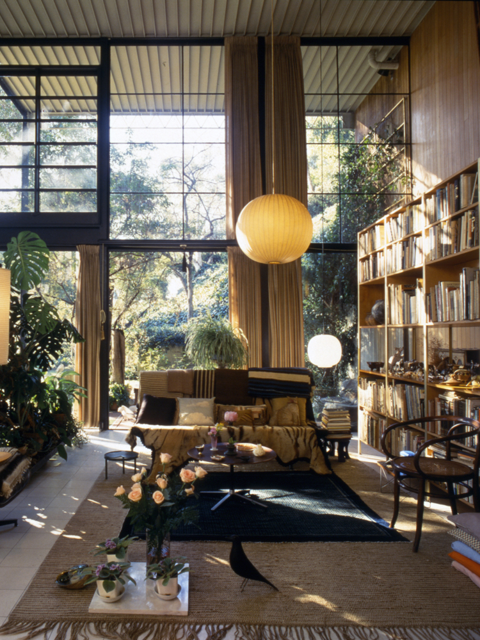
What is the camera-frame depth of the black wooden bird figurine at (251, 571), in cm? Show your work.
Opposite edges: (233, 536), (275, 590)
True size parallel to the image plane ≈ 36.6 cm
Size in pixels = √((275 - 233)² + (590 - 536)²) = 68 px
Focal length ≈ 470 px
Depth = focal length · true size / size in pixels = 470 · 36.6 / 68 = 253.0 cm
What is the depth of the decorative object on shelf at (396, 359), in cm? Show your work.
Opposite edges: (402, 347), (389, 370)
True size parallel to the image plane ≈ 28.1 cm
Size in pixels = √((402 - 389)² + (370 - 347)²) = 26 px
Depth = focal length · true size / size in pixels = 470 · 28.1 / 26 = 508.0 cm
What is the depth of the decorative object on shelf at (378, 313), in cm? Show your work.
Opposite edges: (378, 299), (377, 324)
True size parallel to the image plane ≈ 27.0 cm
Size in pixels = √((378 - 377)² + (324 - 299)²) = 25 px
Depth = focal length · true size / size in pixels = 470 · 27.0 / 25 = 507.6 cm
